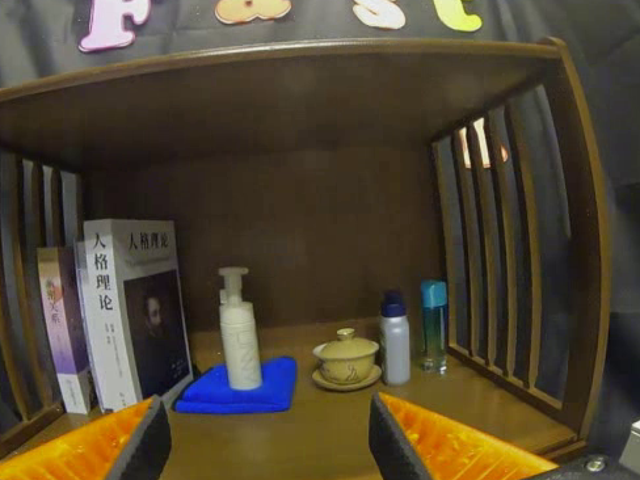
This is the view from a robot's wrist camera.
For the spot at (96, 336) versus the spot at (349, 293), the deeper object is the spot at (349, 293).
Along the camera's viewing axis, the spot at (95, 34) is 96.9 cm out.
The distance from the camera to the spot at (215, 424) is 42.6 cm.
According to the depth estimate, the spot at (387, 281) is 64.0 cm from the camera.
